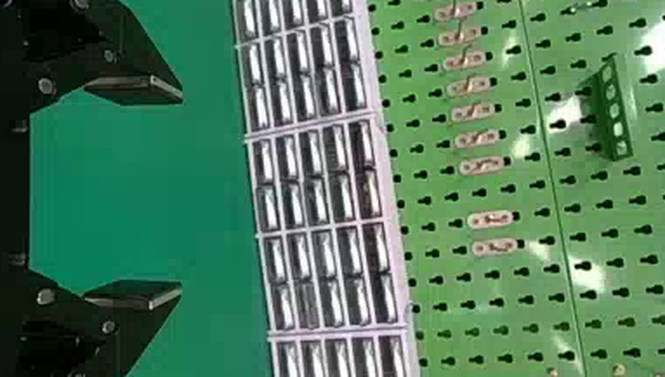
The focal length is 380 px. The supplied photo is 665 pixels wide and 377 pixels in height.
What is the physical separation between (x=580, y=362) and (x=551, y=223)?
24.1 centimetres

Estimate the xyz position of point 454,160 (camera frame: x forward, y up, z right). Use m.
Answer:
(0.693, 0.052, 0.227)

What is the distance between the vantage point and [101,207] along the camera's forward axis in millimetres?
354

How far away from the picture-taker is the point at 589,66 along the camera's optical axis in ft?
2.09

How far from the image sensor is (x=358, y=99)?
0.59 meters

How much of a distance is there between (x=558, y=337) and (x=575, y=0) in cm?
59.5

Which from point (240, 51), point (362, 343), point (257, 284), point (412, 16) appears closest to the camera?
point (362, 343)

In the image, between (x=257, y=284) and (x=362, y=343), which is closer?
(x=362, y=343)

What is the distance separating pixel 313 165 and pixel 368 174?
0.300 ft

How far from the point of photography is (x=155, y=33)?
46.5 centimetres

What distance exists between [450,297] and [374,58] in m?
0.47

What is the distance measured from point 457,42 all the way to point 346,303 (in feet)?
1.70

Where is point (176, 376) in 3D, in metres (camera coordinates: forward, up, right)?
(0.416, -0.209, -0.173)

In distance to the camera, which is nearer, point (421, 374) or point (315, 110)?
point (315, 110)

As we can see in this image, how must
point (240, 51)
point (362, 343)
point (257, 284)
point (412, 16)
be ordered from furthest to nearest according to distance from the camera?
point (412, 16), point (240, 51), point (257, 284), point (362, 343)

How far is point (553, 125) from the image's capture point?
2.134ft

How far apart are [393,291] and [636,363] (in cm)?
43.5

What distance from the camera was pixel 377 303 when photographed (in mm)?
571

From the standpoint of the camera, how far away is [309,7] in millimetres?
626

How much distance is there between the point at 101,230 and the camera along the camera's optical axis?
0.35 m

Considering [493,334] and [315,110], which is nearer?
[315,110]

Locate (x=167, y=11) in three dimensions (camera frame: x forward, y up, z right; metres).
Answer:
(0.495, 0.231, -0.215)

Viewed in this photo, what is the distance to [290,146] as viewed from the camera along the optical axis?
2.027 feet
